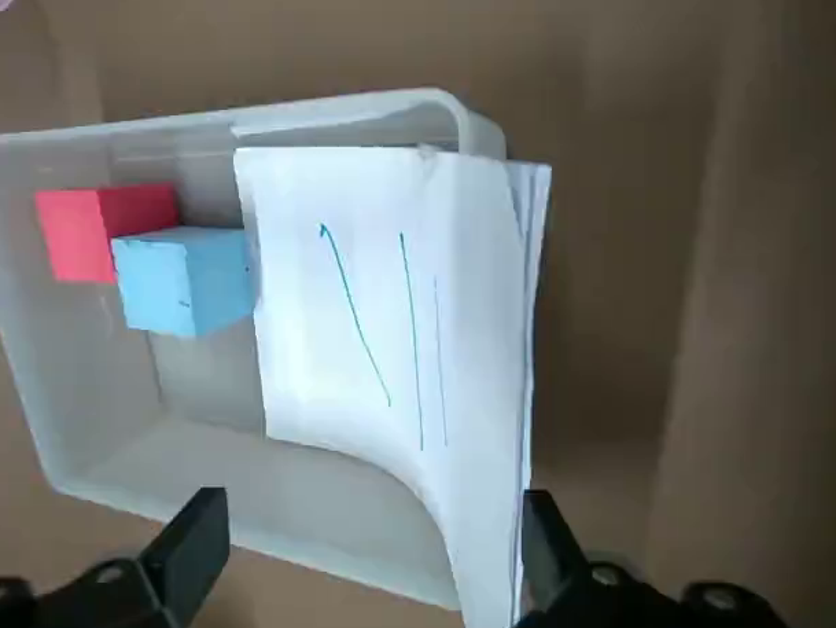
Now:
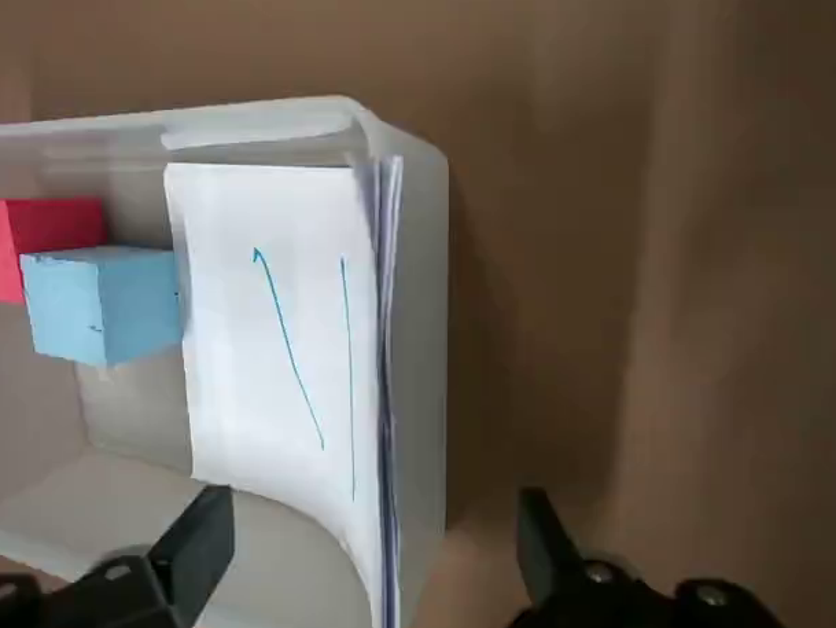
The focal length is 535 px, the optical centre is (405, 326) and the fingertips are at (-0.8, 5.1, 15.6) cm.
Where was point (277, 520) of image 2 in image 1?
[350, 470]
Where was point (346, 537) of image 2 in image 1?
[417, 485]
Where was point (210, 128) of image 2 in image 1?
[281, 119]
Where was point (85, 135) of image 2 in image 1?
[162, 131]
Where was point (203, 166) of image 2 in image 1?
[269, 150]
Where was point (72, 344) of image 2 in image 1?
[163, 318]
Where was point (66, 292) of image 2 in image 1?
[157, 271]
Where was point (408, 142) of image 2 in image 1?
[479, 124]
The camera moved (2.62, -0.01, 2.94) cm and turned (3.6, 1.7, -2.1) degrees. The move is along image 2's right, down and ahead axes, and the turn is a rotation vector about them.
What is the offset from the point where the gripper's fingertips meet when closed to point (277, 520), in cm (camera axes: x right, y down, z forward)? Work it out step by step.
Match in image 1: (350, 470)
Lens distortion: small
Corrected for the turn = (350, 470) rotated by (-3.6, -1.7, 2.1) degrees = (327, 505)
Parallax in x = 327 − 277 = 50 px
Pixels from centre = 327 − 405 = -78 px
Depth = (focal length × move right − pixels from centre × move ahead) ÷ parallax = (535 × 2.62 − (-78) × 2.94) ÷ 50 = (1401.7 − (-229.32)) ÷ 50 = 1631.02 ÷ 50 = 32.6 cm
Right of the camera = (x − centre x) × depth ÷ focal length = (277 − 405) × 32.6 ÷ 535 = -7.8 cm
Down from the camera = (y − centre y) × depth ÷ focal length = (520 − 326) × 32.6 ÷ 535 = 11.8 cm
Offset = (right, down, depth) − fingertips = (-7.8, 11.8, 32.6) − (-0.8, 5.1, 15.6) = (-7.0, 6.7, 17.0) cm
Between the fingers? no
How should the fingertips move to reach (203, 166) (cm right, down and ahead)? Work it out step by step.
Match in image 1: (269, 150)
Lens distortion: small
Corrected for the turn = (269, 150) rotated by (-3.6, -1.7, 2.1) degrees = (261, 180)
Parallax in x = 261 − 203 = 58 px
Pixels from centre = 261 − 405 = -144 px
Depth = (focal length × move right − pixels from centre × move ahead) ÷ parallax = (535 × 2.62 − (-144) × 2.94) ÷ 58 = (1401.7 − (-423.36)) ÷ 58 = 1825.06 ÷ 58 = 31.5 cm
Right of the camera = (x − centre x) × depth ÷ focal length = (203 − 405) × 31.5 ÷ 535 = -11.9 cm
Down from the camera = (y − centre y) × depth ÷ focal length = (166 − 326) × 31.5 ÷ 535 = -9.4 cm
Offset = (right, down, depth) − fingertips = (-11.9, -9.4, 31.5) − (-0.8, 5.1, 15.6) = (-11.1, -14.5, 15.9) cm
Between the fingers? no
